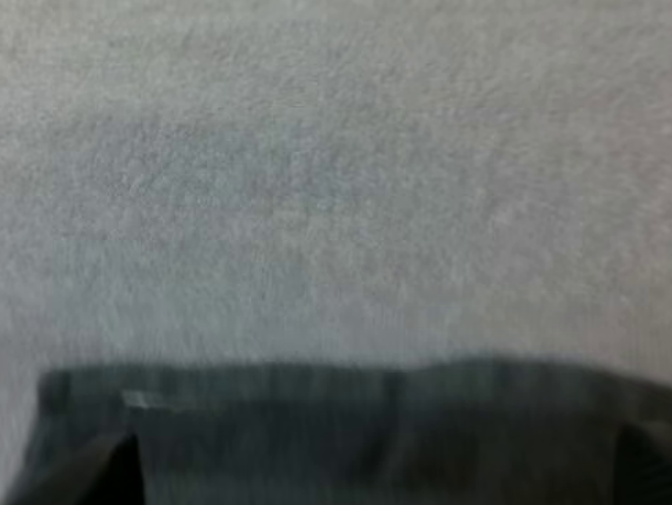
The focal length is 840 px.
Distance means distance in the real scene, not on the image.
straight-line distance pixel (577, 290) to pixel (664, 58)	4.1 inches
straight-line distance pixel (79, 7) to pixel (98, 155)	3.6 inches
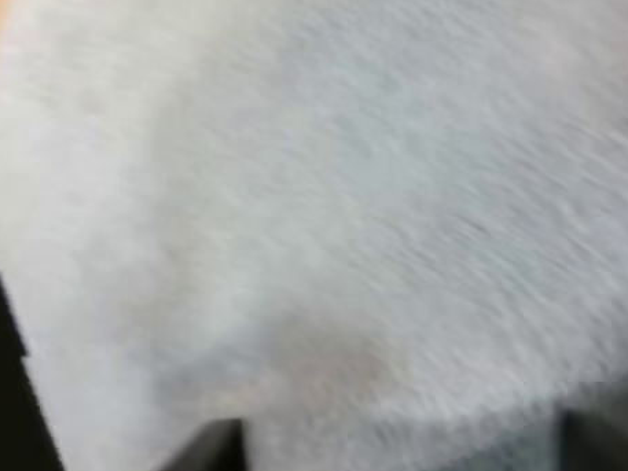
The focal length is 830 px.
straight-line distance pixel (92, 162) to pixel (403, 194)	10.3 inches
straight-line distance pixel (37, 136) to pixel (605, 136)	16.6 inches
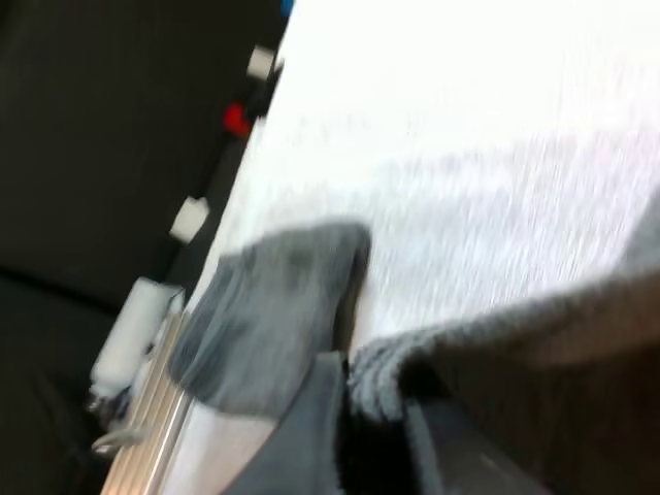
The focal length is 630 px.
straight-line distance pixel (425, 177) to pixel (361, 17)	9.1 inches
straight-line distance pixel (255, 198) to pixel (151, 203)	11.9 inches
